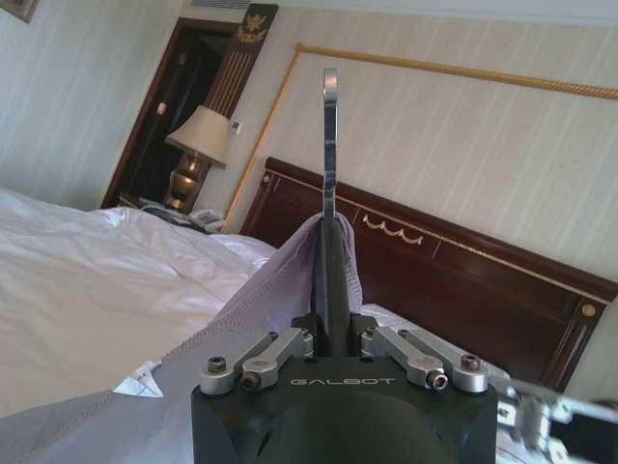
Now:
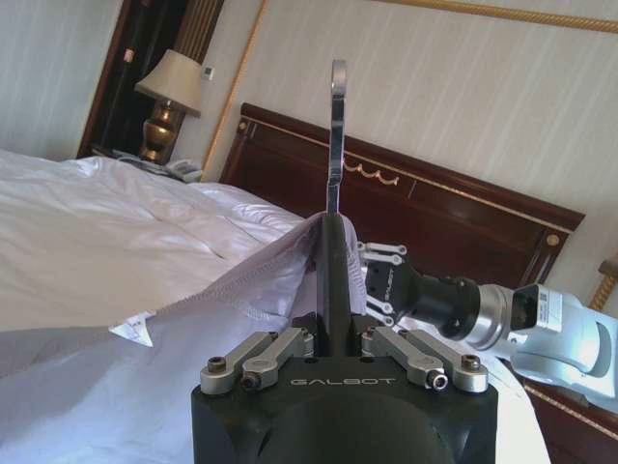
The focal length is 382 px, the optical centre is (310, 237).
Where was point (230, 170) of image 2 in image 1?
[251, 222]
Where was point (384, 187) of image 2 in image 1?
[408, 245]
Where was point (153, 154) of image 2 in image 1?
[176, 202]
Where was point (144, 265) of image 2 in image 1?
[168, 333]
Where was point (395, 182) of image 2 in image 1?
[419, 241]
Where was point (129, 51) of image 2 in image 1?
[162, 105]
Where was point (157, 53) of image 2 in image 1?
[189, 108]
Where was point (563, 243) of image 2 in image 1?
[600, 314]
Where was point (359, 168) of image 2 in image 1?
[382, 226]
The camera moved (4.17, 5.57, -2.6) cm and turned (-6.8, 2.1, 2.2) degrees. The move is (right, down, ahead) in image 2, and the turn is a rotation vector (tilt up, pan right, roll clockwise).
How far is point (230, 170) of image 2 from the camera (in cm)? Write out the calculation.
In image 1: (251, 222)
Lens distortion: small
With the camera's turn undone = (251, 222) rotated by (6.8, -2.1, -2.2) degrees = (234, 179)
Shift in y = 179 - 170 = 9 px, too small to triangulate
Depth by eye ≈ 249.2 cm
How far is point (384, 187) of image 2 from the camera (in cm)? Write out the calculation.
In image 1: (408, 245)
Lens distortion: small
With the camera's turn undone = (408, 245) rotated by (6.8, -2.1, -2.2) degrees = (393, 196)
Shift in x = 393 - 384 = 9 px, too small to triangulate
Depth by eye ≈ 201.4 cm
